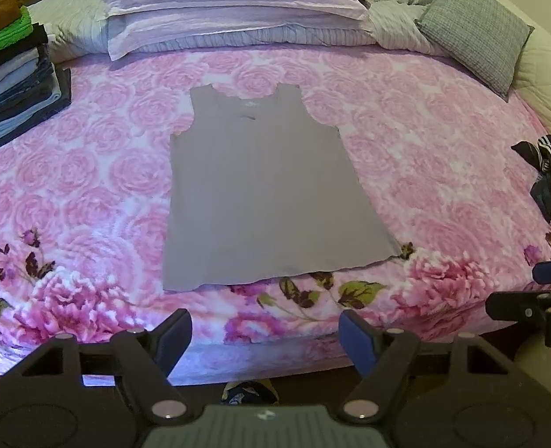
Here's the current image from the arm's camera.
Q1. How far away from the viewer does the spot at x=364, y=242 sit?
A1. 53.1 centimetres

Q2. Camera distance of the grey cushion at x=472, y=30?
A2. 82.0 centimetres

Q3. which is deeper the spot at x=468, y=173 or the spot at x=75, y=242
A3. The spot at x=468, y=173

